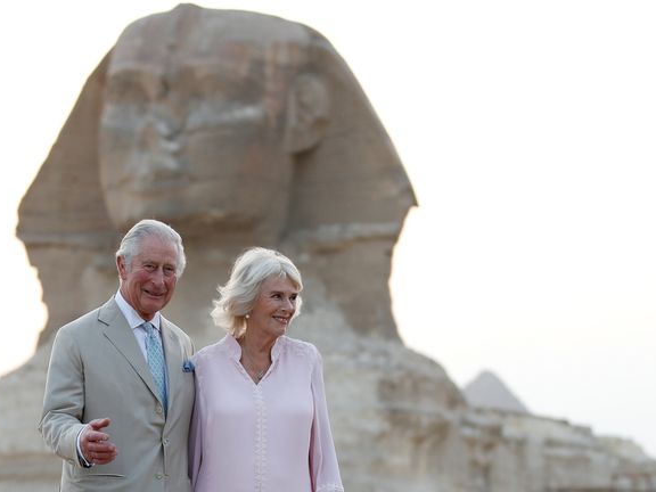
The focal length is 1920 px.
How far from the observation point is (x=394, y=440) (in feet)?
56.3

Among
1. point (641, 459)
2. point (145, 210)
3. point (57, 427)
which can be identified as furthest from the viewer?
point (641, 459)

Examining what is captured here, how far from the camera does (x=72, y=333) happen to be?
21.1ft

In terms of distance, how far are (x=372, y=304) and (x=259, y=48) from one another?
2507 millimetres

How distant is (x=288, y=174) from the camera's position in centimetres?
1736

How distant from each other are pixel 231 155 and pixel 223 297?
10223 millimetres

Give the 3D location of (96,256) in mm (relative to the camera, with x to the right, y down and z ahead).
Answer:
(-2200, 103, 18257)

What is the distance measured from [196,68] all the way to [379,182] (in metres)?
2.07

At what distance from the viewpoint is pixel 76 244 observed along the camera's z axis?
18418mm

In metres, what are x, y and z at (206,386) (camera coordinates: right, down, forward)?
(-0.41, 0.48, 6.55)

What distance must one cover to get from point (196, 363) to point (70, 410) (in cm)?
51

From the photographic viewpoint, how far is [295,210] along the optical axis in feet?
57.5

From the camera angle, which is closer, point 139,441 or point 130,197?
point 139,441

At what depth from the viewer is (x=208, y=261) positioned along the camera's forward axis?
669 inches

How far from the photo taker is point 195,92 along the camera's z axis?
16.8 meters

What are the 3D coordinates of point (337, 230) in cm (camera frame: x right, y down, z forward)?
(9, -14, 1731)

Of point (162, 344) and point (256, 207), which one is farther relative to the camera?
point (256, 207)

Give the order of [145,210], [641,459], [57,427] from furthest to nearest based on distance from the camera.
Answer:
[641,459] → [145,210] → [57,427]

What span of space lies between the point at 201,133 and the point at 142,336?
10.2 metres

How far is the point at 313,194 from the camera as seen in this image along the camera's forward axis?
1760 centimetres

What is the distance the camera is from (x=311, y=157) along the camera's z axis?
17633 millimetres

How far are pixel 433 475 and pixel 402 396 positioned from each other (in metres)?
0.89

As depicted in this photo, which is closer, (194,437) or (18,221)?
(194,437)
